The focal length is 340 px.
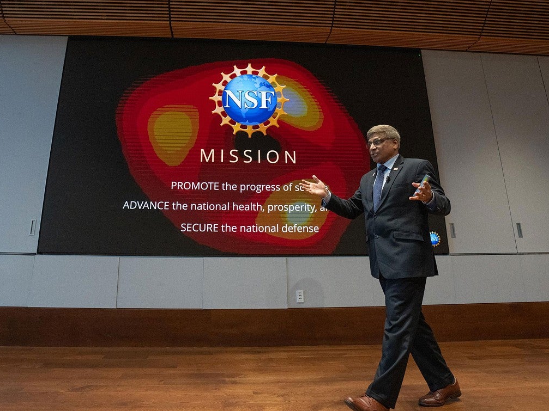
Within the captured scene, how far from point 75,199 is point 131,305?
3.83 feet

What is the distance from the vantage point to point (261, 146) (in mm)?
3488

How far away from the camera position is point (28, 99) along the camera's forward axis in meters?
3.32

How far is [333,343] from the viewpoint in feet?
10.2

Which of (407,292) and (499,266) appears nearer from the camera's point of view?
(407,292)

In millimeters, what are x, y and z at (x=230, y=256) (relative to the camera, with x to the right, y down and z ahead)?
(-427, 484, 3182)

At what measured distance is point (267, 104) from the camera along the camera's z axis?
11.7 ft

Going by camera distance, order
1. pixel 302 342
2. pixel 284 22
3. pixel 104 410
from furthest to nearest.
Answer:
1. pixel 284 22
2. pixel 302 342
3. pixel 104 410

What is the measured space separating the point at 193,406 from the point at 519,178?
398 cm

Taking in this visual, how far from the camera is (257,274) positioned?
3165 millimetres

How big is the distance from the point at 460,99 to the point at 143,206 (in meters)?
3.66

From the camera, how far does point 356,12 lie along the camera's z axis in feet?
12.0

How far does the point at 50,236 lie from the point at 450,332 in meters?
3.87

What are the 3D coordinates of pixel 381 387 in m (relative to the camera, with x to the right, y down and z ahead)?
(0.45, 0.78, 1.47)

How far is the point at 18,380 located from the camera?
1900 mm

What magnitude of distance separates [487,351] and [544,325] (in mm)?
1029

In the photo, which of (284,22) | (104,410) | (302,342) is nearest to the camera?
(104,410)

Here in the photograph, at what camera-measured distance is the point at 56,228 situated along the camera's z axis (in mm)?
3023

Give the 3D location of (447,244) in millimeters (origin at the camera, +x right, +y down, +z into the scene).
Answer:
(1706, 395, 3519)

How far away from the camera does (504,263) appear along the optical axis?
3.57 m

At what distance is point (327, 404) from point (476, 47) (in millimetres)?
4262

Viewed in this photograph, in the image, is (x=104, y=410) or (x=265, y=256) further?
(x=265, y=256)

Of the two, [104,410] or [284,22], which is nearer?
[104,410]
